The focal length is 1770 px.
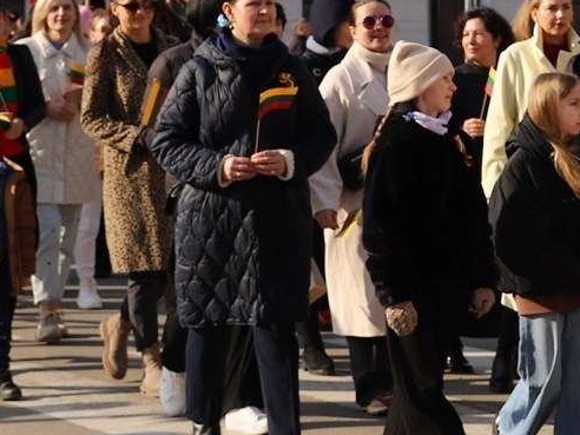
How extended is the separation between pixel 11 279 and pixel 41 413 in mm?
780

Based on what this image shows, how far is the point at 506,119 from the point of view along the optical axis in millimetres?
8162

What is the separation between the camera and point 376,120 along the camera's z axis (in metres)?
8.37

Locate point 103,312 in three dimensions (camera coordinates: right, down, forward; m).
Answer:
(-1.25, 0.64, 11.92)

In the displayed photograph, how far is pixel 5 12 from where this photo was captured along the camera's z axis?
1014 cm

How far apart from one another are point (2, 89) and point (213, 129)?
284cm

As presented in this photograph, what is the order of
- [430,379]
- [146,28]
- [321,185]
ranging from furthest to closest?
[146,28] → [321,185] → [430,379]

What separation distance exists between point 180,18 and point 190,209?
262 cm

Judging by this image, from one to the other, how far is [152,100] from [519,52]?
68.8 inches

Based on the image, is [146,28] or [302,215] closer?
[302,215]

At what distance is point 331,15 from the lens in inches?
376

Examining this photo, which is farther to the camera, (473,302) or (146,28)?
(146,28)

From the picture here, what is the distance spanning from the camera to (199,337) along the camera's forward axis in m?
7.46

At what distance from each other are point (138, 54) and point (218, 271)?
95.5 inches

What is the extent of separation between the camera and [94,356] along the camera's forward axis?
10.3 m

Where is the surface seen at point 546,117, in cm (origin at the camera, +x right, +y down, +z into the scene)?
(100, -39, 687)

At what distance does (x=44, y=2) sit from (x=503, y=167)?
4791 mm

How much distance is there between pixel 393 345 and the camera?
21.3 feet

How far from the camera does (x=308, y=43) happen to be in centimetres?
1016

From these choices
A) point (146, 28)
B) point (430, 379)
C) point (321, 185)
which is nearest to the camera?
point (430, 379)

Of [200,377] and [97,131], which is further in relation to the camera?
[97,131]

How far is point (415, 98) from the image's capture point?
6.52 meters

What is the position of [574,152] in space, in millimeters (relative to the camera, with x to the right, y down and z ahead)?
(1129, -257, 6995)
